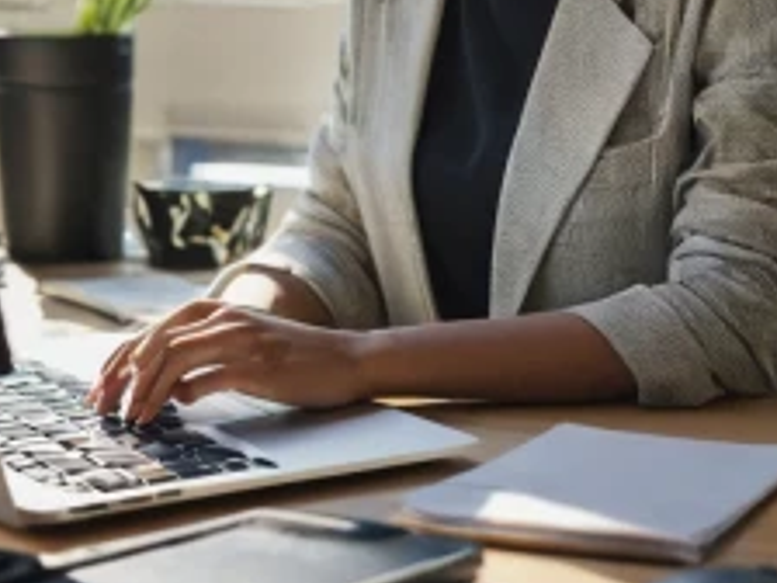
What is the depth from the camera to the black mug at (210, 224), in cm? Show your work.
Edge pixels: (135, 223), (267, 223)
True span across the line of sight ≈ 12.7 cm
Span in pixels = 267 - 135 = 132 px
Focal length ≈ 2570 px
Distance from the camera = focal length * true span / span in pixels = 2570 * 12.7 / 132 = 247.3 cm
